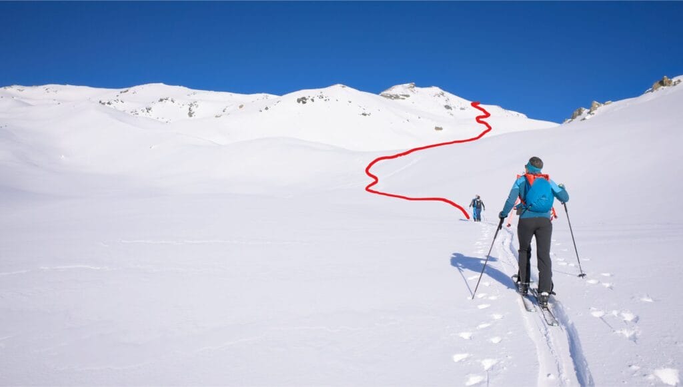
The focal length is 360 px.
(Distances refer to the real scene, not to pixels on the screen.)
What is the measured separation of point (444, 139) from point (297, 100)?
3129cm

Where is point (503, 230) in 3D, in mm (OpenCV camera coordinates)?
(4856, 1117, 10688)

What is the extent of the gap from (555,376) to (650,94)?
48432 millimetres

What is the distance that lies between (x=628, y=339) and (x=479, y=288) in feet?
6.75

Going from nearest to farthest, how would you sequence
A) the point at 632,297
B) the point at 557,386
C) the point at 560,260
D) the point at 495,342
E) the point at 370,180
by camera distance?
the point at 557,386, the point at 495,342, the point at 632,297, the point at 560,260, the point at 370,180

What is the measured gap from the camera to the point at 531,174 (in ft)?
16.4

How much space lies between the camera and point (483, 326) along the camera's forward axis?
407cm

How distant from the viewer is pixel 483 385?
300cm

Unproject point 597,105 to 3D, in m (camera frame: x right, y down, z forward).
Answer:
(38.70, -13.28, 53.94)

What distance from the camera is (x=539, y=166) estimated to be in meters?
4.91

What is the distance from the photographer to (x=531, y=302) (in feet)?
15.8

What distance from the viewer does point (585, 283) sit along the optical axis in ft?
17.6

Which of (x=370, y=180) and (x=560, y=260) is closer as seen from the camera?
(x=560, y=260)

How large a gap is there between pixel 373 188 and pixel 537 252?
1903 cm

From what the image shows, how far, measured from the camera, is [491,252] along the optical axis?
7742 millimetres

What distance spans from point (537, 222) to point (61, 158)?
125 feet

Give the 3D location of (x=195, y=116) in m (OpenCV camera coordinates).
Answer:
(-30.91, -16.41, 75.81)

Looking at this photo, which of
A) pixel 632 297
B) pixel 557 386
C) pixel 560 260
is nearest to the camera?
pixel 557 386

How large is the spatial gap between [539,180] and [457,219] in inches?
376

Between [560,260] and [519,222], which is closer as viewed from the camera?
[519,222]

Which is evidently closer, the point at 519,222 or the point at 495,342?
the point at 495,342

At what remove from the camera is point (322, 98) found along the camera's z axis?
75.2 meters

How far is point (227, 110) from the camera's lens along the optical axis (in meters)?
76.4
